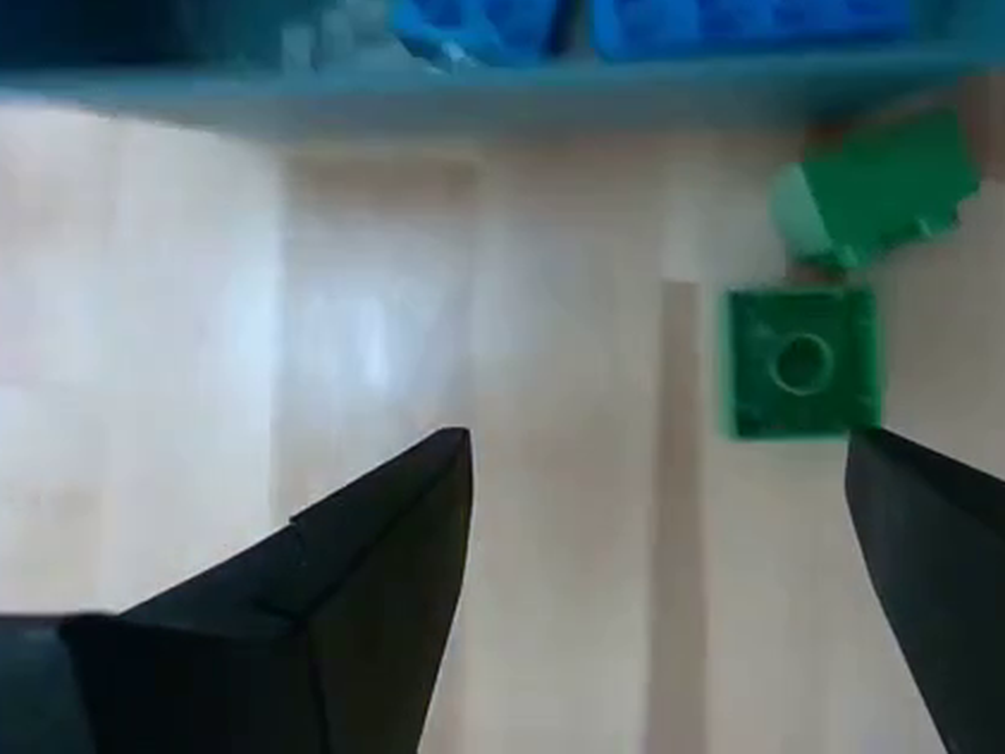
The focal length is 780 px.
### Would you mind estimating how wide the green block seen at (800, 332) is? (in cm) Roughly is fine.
Looks like 3 cm.

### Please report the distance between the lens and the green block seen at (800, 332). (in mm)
About 163 mm.

